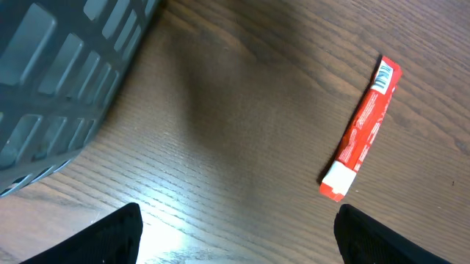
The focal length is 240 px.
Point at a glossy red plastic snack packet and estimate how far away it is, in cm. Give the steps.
Position in the image: (363, 129)
Edges: (329, 197), (395, 63)
Span in pixels = √((395 − 329)² + (197 − 63)²) = 149 px
Real span ≈ 15.6 cm
Distance from the camera = focal length × real span / span in pixels = 240 × 15.6 / 149 = 25.1 cm
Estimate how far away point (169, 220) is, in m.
0.218
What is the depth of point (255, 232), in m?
0.229
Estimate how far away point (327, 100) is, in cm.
24.2
